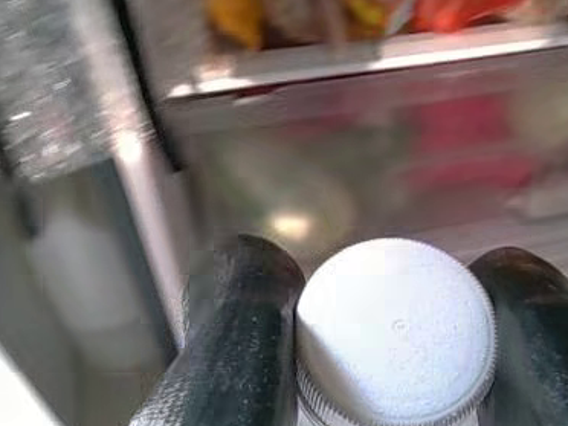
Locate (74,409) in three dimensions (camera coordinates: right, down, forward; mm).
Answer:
(-224, 212, 676)

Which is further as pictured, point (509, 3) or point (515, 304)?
point (509, 3)

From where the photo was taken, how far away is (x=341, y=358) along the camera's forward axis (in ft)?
0.256

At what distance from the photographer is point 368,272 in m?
0.084

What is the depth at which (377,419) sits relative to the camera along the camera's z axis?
7.4cm

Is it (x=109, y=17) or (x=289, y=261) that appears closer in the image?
(x=289, y=261)

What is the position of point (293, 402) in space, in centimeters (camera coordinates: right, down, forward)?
(0.1, 2.4, 7.7)

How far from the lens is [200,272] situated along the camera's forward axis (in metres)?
0.092

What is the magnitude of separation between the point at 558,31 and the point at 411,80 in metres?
0.129

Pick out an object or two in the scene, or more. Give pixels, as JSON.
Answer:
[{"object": "clear bottle", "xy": [394, 388]}]

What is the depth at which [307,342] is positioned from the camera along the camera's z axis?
0.080 metres

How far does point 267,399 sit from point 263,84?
1.459 feet

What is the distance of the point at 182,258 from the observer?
46.9 cm

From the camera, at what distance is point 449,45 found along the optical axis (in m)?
0.513

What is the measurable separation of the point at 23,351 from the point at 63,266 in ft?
0.270

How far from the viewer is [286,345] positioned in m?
0.074

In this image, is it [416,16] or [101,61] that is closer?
[101,61]

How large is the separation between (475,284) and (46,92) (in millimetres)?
277
